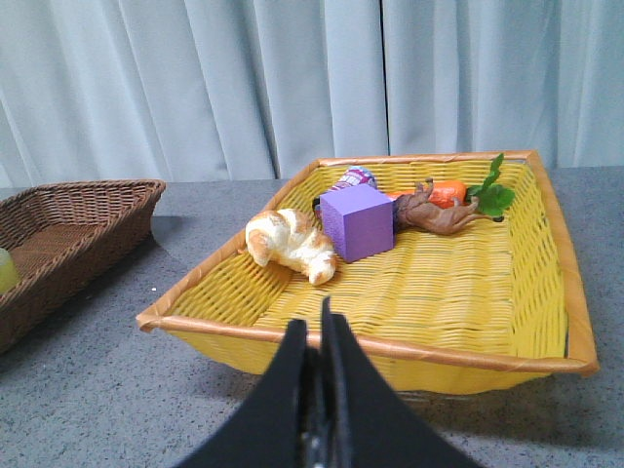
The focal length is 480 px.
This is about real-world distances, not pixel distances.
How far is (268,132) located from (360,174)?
0.868 feet

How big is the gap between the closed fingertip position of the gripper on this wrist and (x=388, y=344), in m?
0.182

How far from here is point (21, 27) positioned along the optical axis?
81.4cm

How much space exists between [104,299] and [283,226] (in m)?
0.221

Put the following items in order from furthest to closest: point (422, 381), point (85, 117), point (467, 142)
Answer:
point (85, 117) > point (467, 142) > point (422, 381)

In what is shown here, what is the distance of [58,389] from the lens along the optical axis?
1.326ft

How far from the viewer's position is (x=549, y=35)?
63.3 cm

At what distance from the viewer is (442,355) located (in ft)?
0.909

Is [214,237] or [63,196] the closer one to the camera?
[214,237]

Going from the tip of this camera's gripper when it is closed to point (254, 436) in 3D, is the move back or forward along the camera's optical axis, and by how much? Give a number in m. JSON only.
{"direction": "back", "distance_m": 0.048}

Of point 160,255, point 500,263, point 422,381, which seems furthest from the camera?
point 160,255

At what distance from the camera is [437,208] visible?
1.757 ft

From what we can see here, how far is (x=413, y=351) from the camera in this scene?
0.282m

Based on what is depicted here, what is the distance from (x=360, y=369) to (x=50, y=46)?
3.042 ft

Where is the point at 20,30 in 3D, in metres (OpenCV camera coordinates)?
(-0.485, -0.324, 0.815)

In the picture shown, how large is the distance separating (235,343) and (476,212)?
33.9 centimetres

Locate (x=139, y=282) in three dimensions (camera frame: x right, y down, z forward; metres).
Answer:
(-0.193, 0.068, 0.552)

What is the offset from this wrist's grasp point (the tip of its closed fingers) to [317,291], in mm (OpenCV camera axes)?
(5, 35, 353)

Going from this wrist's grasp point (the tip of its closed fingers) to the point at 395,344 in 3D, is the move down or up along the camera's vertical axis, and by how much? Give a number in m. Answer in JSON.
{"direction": "down", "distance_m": 0.041}

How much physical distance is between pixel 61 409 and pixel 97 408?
1.15 inches

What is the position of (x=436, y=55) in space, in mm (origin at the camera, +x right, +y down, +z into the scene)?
(178, -234, 675)

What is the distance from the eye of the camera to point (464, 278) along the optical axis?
0.458 meters

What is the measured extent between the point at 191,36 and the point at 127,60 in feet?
0.398

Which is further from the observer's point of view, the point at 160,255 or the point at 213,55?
the point at 213,55

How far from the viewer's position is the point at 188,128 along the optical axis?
81.3 centimetres

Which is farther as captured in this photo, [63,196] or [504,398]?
[63,196]

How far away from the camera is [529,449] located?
0.974ft
